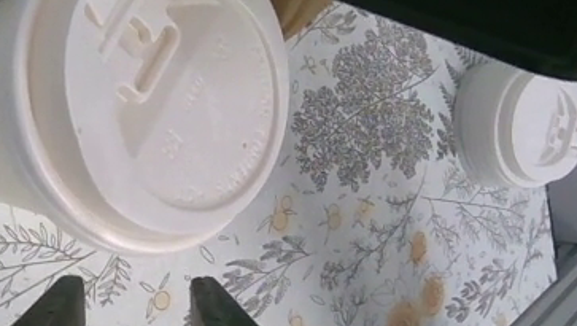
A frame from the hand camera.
delta depth point (456, 56) vs point (382, 13)? Roughly is fine. Answer: Approx. 15 in
Camera-to-point (210, 75) range? Roughly is fine. Answer: Approx. 7 in
Estimate how far point (456, 56) lies from point (402, 100) in the physical scene. Roughly is fine. Answer: Approx. 3 in
hey which is further back, point (242, 53) or point (379, 299) Answer: Point (379, 299)
What's the depth to point (231, 73)? Roughly is fine. Answer: Approx. 7 in
